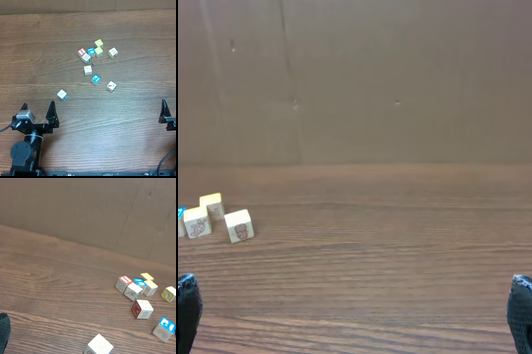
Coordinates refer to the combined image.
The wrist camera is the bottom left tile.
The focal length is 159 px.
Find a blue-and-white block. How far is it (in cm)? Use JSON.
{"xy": [166, 324], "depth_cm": 31.2}
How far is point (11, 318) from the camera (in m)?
0.27
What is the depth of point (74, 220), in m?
0.58
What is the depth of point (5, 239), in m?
0.49
